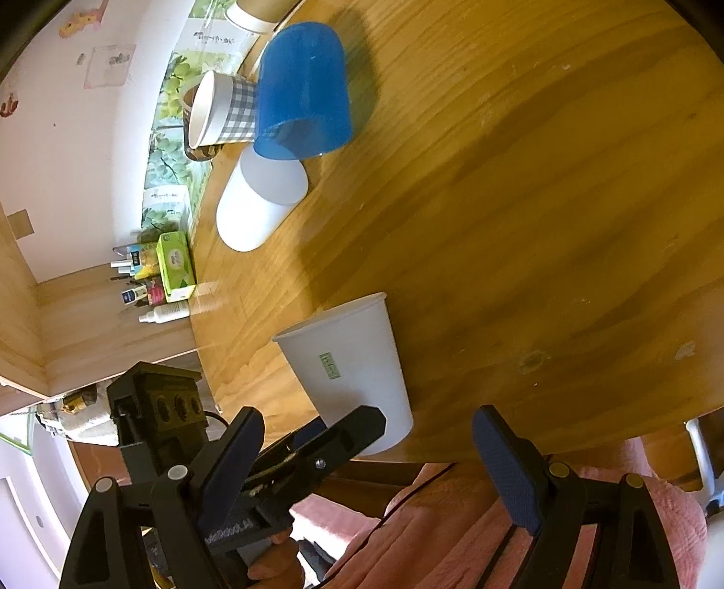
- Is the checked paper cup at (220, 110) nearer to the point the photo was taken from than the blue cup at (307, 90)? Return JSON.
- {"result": false}
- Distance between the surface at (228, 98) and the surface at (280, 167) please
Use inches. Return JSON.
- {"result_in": 2.8}
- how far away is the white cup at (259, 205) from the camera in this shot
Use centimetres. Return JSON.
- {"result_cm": 19.6}
